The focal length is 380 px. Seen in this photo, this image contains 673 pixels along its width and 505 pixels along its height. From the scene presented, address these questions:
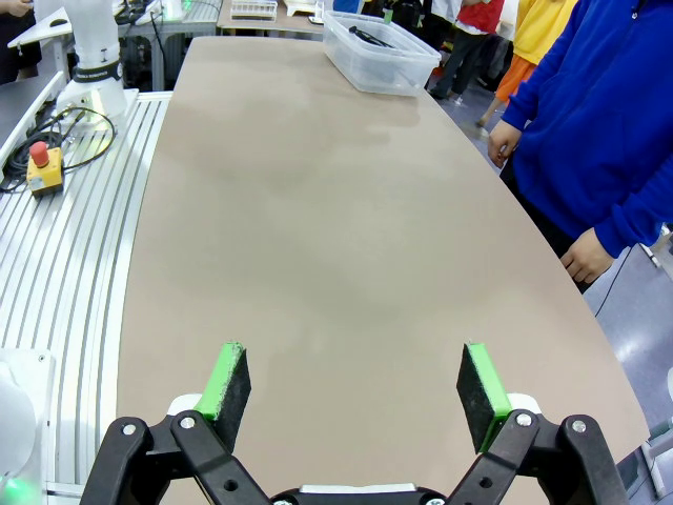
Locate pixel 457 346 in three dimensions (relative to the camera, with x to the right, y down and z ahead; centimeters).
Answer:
(12.8, 9.3, 39.5)

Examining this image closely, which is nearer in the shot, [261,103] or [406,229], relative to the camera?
[406,229]

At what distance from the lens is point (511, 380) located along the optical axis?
377 mm

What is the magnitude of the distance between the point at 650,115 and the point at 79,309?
993mm

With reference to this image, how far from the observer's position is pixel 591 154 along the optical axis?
60.6 centimetres

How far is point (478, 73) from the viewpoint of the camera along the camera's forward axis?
3407 millimetres

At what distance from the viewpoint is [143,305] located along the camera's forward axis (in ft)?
1.150

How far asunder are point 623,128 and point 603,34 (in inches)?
7.72

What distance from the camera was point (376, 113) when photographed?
73.6 centimetres

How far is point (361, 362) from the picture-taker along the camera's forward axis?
36.2 cm

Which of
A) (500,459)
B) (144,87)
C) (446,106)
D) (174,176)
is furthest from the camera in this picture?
(446,106)

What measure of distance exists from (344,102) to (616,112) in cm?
54.3

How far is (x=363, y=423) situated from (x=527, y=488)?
181 mm

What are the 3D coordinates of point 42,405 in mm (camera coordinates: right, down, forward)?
(-381, 186, 360)

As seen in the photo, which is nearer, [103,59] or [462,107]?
[103,59]

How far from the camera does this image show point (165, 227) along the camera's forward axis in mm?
425

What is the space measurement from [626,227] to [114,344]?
2.803 ft

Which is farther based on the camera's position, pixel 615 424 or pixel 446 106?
pixel 446 106

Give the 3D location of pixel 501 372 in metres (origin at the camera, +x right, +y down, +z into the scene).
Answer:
(0.177, 0.123, 0.381)

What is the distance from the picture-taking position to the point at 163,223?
0.428 meters

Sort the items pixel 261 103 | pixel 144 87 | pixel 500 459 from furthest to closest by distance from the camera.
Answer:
pixel 144 87
pixel 261 103
pixel 500 459

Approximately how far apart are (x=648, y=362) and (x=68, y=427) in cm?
247.7

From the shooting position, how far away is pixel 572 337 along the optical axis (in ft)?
1.430
